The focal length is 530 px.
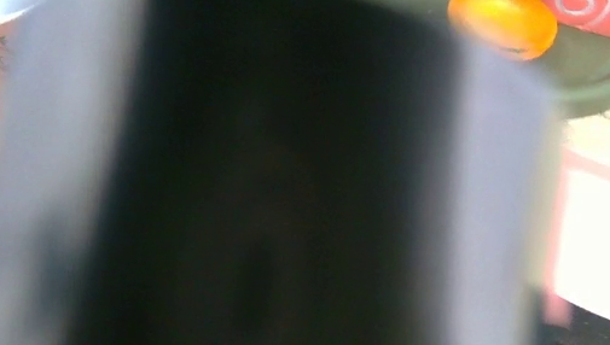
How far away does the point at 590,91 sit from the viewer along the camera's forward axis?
286 mm

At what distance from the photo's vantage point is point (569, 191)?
0.877ft

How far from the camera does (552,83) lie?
297 mm

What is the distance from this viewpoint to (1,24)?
210 mm

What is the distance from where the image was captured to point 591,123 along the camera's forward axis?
290 millimetres

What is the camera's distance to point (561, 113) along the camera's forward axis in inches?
11.31

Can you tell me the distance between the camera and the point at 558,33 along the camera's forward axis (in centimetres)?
32.1

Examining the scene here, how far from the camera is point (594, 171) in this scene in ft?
0.891
